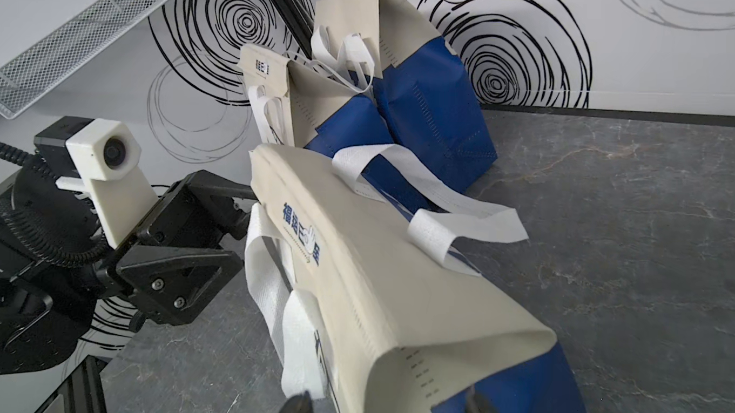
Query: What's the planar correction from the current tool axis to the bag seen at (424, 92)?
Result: 1.5 inches to the right / 0.3 inches up
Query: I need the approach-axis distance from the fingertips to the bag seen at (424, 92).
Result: 14.2 inches
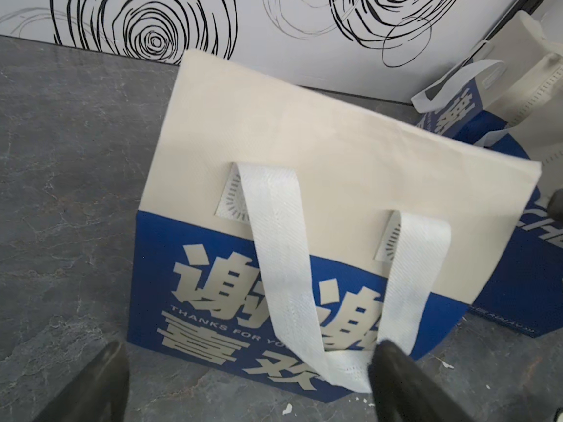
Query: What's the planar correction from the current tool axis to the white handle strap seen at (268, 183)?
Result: 0.4 inches to the right / 0.5 inches up
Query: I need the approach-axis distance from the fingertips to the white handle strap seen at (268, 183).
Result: 2.8 inches
